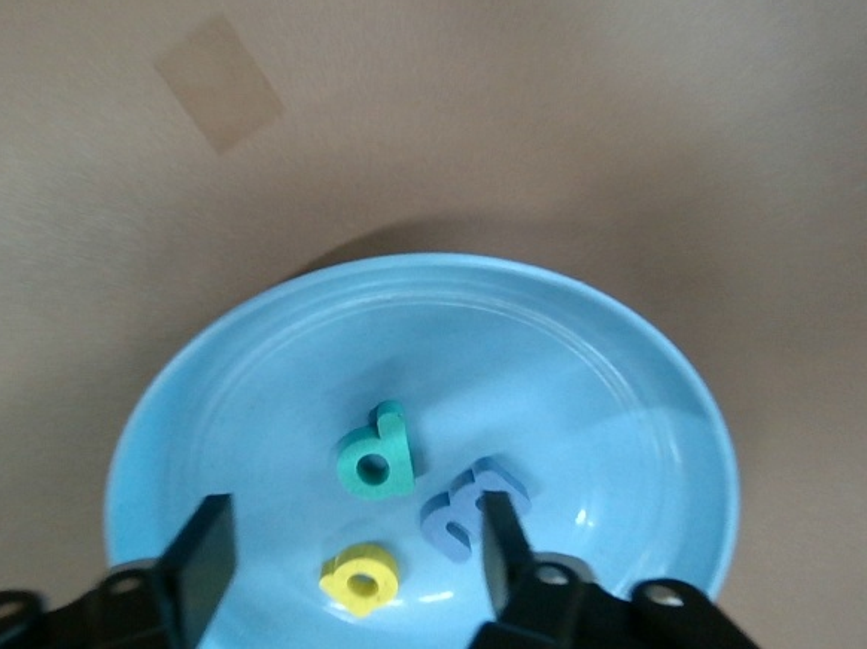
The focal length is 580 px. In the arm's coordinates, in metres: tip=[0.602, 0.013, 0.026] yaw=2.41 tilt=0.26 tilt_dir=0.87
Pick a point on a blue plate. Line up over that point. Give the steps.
Blue plate: at (420, 426)
Where the gripper would land: (362, 466)
Offset right in the picture ≈ 0.020 m
Offset up in the picture ≈ 0.011 m
Picture right, in the arm's axes = (cos(yaw), sin(yaw)) = (cos(2.41), sin(2.41)) = (-0.744, 0.668)
Picture up, in the arm's axes = (-sin(yaw), cos(yaw)) = (-0.668, -0.744)
Move = offset right × picture right + offset up × picture up = 0.020 × (-0.744, 0.668) + 0.011 × (-0.668, -0.744) = (-0.022, 0.005) m
Target = tip + move = (0.602, 0.013) + (-0.022, 0.005) = (0.580, 0.018) m
Distance to move = √((-0.022)² + 0.005²) = 0.023 m
Lined up to begin with (within 0.02 m)? 0.023 ≥ 0.02, so no
